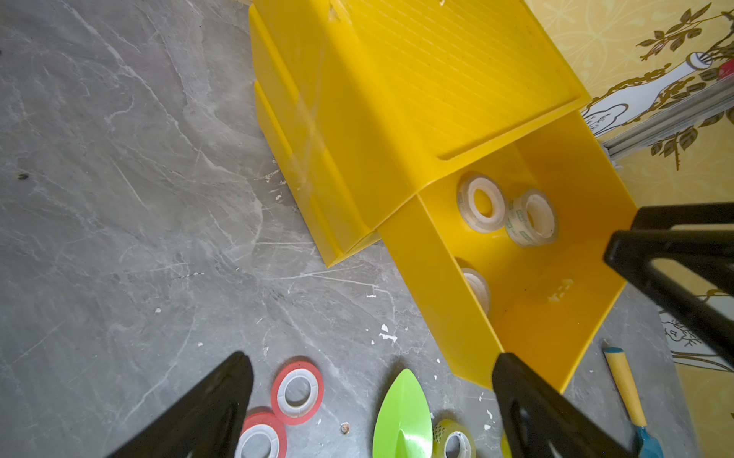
(1) Considering the location of the bright green plastic trowel at (403, 433), what displacement along the camera's left/right, up/down and forward/back would the yellow roll at (447, 430) need to reach it?
A: left: 49 mm, down: 1 mm, back: 3 mm
B: right: 49 mm, down: 1 mm, back: 3 mm
Solution: A
(2) Which is it for the yellow roll to reach the yellow plastic drawer at (554, 287): farther from the camera, or closer to it?
A: farther
B: closer
Solution: B
(3) Holding the camera still, in which sideways direction must the yellow plastic drawer at (554, 287) be moved to be centred in the image?
A: left
B: right
Solution: A
(4) Which way, up or down in the image, would the yellow roll have to slide to end up at the yellow plastic drawer at (554, 287)?
A: up
B: down
Solution: A
